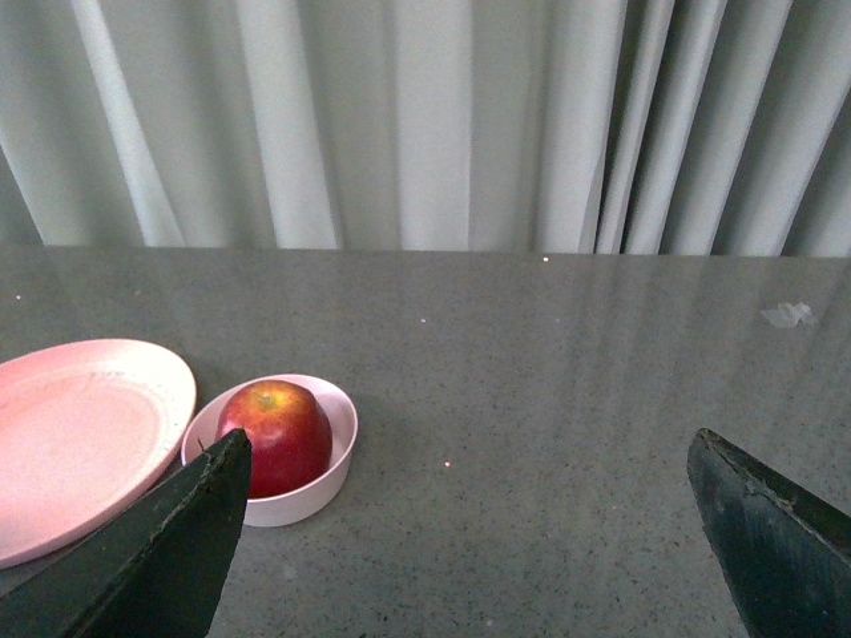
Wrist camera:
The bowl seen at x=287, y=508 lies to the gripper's left.
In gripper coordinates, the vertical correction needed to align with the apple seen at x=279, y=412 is 156mm down.
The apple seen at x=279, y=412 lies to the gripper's left.
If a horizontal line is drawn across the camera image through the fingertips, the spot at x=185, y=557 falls below it.
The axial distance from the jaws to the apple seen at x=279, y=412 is 198mm.
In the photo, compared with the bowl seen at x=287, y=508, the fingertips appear higher.
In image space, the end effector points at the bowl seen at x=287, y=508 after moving down.
